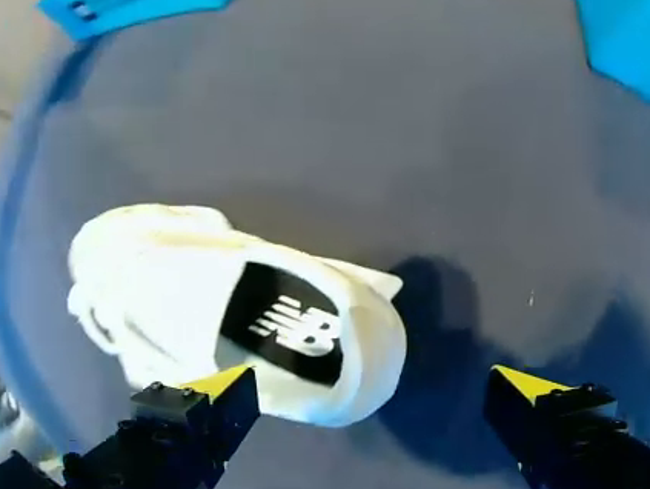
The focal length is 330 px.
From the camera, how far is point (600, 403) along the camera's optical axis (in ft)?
0.176

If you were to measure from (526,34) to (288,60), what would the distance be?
236 millimetres

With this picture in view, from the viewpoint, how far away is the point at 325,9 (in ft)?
0.880

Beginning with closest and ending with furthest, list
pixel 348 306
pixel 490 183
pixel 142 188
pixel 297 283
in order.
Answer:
1. pixel 348 306
2. pixel 297 283
3. pixel 490 183
4. pixel 142 188

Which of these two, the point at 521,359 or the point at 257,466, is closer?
the point at 521,359

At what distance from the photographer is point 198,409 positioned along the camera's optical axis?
0.077m

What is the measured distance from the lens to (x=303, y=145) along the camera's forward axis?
25.1 centimetres

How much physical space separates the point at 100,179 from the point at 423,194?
339mm

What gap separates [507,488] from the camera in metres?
0.180

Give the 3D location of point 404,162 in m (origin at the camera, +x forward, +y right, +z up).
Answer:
(0.233, 0.059, 0.062)

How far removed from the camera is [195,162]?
0.887 ft

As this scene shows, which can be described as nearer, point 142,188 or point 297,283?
point 297,283

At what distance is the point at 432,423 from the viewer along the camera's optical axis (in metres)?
0.204

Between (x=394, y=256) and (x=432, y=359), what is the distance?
0.080m

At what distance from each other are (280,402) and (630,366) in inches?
11.29

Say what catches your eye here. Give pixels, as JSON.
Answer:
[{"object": "shoe", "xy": [231, 314]}]

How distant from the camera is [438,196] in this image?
22.5cm

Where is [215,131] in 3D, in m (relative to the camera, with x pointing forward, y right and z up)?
(0.270, -0.101, 0.101)
